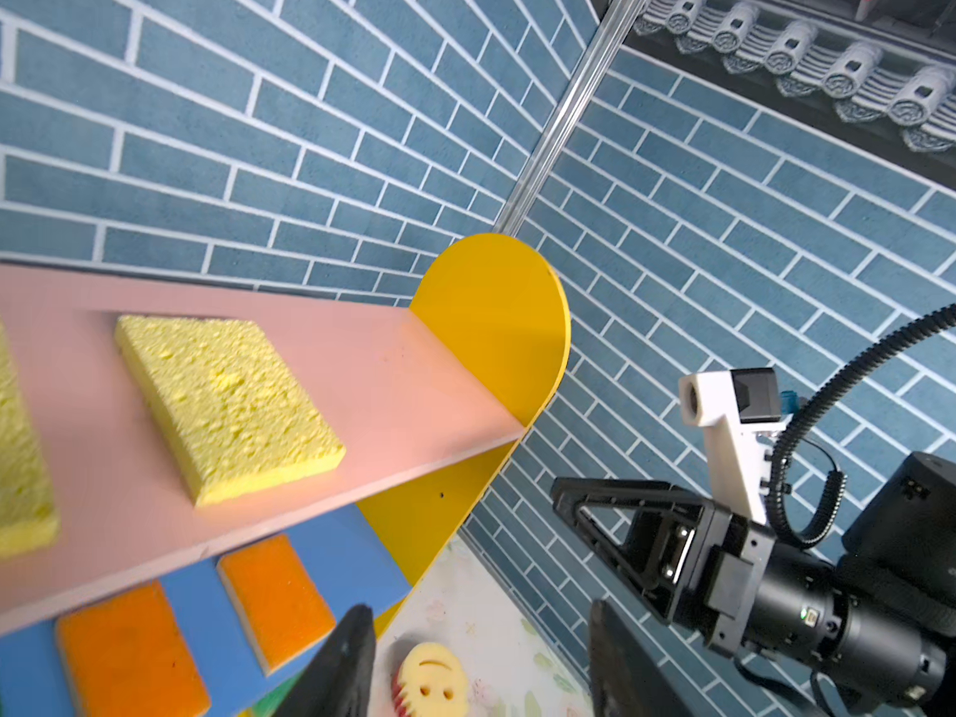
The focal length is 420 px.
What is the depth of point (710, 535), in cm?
21.4
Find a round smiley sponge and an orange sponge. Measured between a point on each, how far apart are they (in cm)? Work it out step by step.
Round smiley sponge: at (431, 679), depth ≈ 57.3 cm
Orange sponge: at (285, 614), depth ≈ 41.6 cm
Gap in the image plane ≈ 20.9 cm
Depth gap = 57.3 - 41.6 = 15.7 cm
Total distance = √(gap in the image plane² + depth gap²) = √(20.9² + 15.7²) = 26.1 cm
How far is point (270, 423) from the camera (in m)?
0.23
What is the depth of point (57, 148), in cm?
32.3
